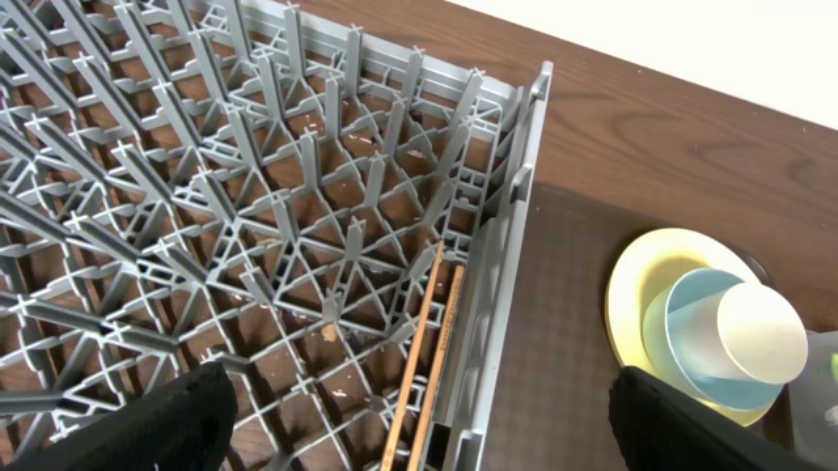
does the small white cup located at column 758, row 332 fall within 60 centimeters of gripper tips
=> Yes.
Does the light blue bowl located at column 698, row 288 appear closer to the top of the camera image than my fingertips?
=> Yes.
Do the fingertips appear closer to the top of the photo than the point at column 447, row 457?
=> Yes.
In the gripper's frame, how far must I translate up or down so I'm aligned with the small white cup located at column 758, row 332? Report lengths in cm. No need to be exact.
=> 13 centimeters down.
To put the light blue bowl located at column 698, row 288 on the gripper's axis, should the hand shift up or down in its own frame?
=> Down.
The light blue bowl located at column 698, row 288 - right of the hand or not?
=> Yes.
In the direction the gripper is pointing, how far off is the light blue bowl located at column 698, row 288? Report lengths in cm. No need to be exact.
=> 24 centimeters forward.
